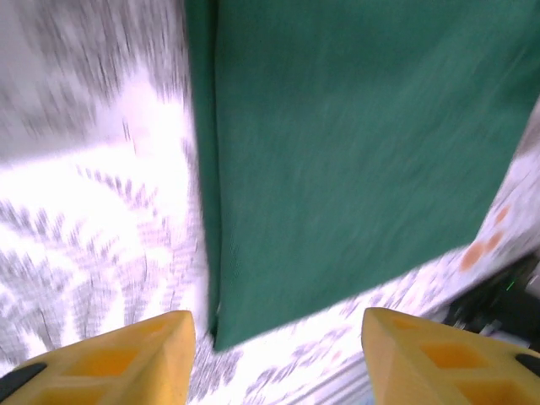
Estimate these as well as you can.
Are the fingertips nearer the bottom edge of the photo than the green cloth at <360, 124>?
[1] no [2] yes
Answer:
2
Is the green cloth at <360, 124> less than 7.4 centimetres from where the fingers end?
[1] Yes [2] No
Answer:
2
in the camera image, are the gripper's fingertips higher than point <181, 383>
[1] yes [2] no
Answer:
1
